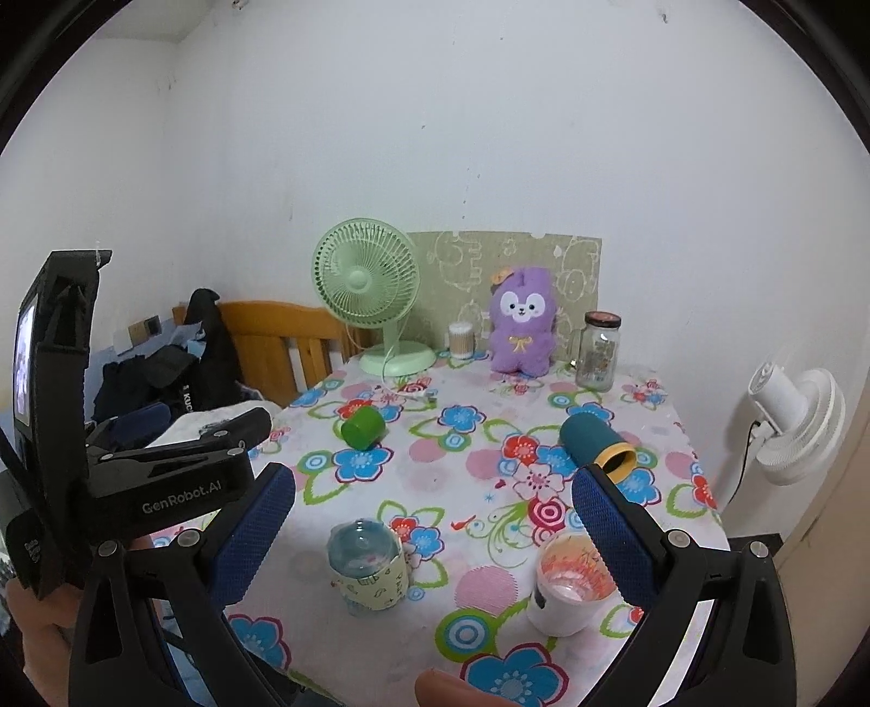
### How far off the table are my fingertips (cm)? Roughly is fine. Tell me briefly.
To bring its tips level with the table, the hand must descend 21 cm.

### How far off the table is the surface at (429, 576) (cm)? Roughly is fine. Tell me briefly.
The surface at (429, 576) is 0 cm above the table.

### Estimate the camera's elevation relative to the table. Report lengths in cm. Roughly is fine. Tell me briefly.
The lens's height over the table is 30 cm.

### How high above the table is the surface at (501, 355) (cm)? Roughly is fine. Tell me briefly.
Measured up from the table, the surface at (501, 355) is at 4 cm.

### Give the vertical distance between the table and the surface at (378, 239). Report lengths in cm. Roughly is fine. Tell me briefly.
The surface at (378, 239) is 28 cm above the table.

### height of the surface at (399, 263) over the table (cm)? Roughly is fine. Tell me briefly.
The surface at (399, 263) is 24 cm above the table.

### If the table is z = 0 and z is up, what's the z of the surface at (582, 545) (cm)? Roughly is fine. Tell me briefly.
Measured up from the table, the surface at (582, 545) is at 6 cm.

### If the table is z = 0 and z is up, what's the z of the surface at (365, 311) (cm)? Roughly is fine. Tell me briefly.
Relative to the table, the height of the surface at (365, 311) is 15 cm.

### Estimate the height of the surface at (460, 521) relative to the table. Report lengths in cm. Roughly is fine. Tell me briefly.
Relative to the table, the height of the surface at (460, 521) is 0 cm.

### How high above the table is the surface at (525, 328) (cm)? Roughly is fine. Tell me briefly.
Measured up from the table, the surface at (525, 328) is at 10 cm.

